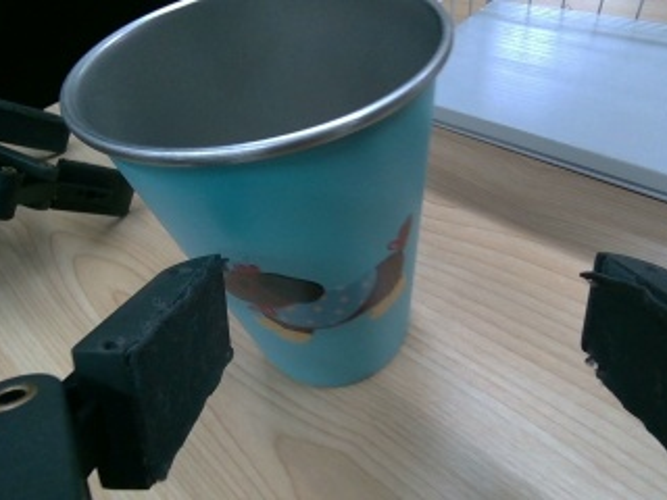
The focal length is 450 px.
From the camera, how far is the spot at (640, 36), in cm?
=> 27 cm.
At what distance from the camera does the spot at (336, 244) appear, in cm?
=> 10 cm.
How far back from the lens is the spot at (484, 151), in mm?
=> 244 mm.
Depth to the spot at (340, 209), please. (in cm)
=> 10 cm.
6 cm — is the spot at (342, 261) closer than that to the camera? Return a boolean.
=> False
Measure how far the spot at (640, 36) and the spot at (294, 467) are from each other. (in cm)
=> 31 cm.
